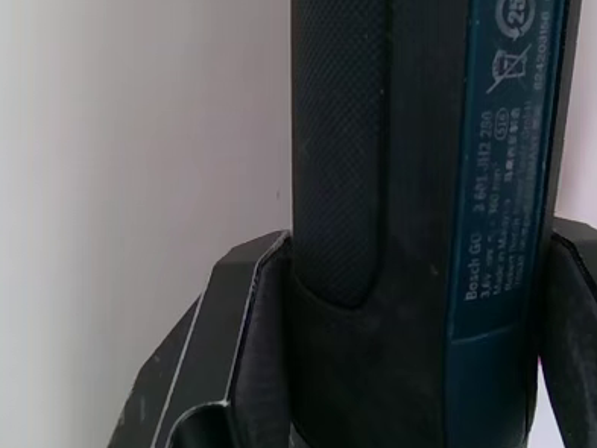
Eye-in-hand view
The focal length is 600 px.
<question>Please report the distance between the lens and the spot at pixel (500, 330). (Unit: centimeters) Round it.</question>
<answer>7 centimeters</answer>
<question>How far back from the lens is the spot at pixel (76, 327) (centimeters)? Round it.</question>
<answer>11 centimeters</answer>
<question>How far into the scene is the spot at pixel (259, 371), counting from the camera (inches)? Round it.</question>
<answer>3 inches</answer>
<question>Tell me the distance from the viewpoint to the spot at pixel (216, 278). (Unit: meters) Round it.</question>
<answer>0.08 meters</answer>
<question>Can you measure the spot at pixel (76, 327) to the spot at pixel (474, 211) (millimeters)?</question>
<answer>78 millimeters</answer>
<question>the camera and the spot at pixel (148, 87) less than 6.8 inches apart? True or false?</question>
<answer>true</answer>
